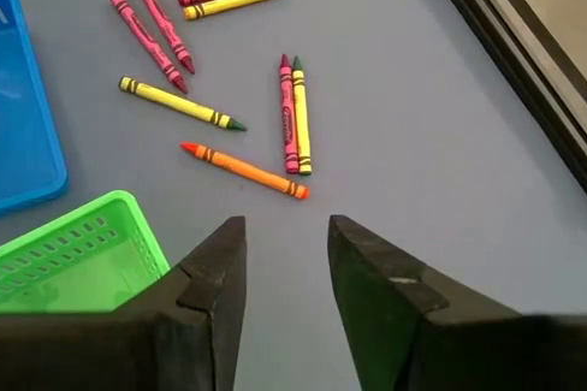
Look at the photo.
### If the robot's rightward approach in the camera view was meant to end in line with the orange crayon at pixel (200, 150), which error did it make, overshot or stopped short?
Overshot

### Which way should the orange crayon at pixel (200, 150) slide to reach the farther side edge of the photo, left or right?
Right

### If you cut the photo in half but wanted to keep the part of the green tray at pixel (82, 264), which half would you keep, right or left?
Left

